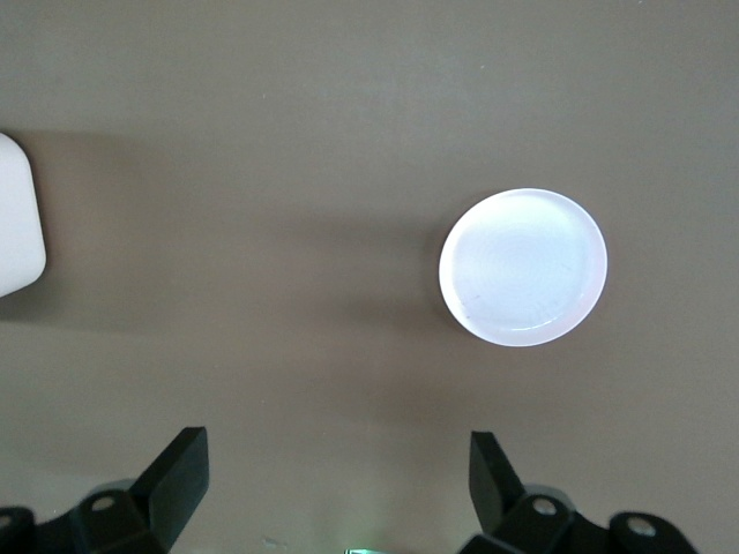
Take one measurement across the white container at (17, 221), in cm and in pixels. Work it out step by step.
Actual span ≈ 16.6 cm
Opposite edges: (23, 151), (23, 287)
Apparent span = 287 − 151 = 136 px
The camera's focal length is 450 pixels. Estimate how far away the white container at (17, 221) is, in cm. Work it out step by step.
Distance = focal length × actual span ÷ apparent span = 450 × 16.6 ÷ 136 = 54.9 cm
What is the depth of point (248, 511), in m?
0.666
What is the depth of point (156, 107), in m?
0.519
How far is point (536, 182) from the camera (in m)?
0.495
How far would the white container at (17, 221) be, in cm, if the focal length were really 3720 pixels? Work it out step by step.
Distance = focal length × actual span ÷ apparent span = 3720 × 16.6 ÷ 136 = 454.1 cm
